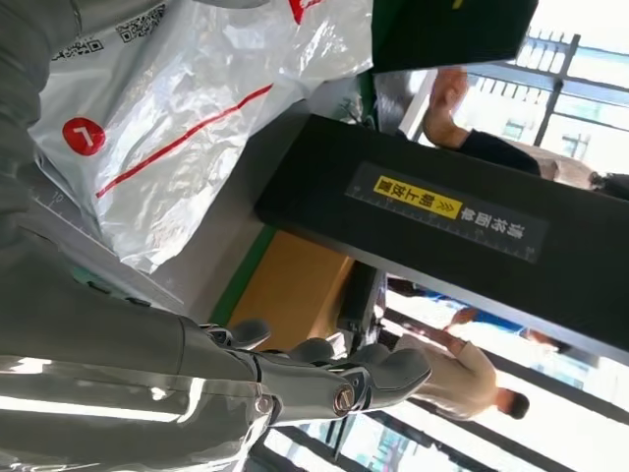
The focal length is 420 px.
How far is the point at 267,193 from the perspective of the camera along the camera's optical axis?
481mm

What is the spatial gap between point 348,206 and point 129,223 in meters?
0.243

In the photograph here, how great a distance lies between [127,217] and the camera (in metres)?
0.264

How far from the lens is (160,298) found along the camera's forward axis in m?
0.387

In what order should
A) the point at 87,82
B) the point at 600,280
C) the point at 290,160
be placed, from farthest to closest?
the point at 290,160 > the point at 600,280 > the point at 87,82

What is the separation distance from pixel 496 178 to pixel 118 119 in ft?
1.152

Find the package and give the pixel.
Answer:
(187, 109)

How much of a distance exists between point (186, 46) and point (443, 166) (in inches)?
11.71

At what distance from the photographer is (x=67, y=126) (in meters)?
0.213

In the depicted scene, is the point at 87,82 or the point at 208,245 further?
the point at 208,245

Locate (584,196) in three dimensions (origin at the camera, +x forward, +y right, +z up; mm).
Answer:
(397, 256, 38)

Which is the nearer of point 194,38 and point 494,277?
point 194,38

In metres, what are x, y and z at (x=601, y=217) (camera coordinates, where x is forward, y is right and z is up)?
(0.386, 0.265, 0.017)

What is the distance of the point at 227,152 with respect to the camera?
0.306 meters

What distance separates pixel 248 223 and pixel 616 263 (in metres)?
0.360

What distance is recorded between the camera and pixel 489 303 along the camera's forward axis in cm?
38.6

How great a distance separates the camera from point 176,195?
28.7 cm

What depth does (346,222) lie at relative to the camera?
1.468 ft
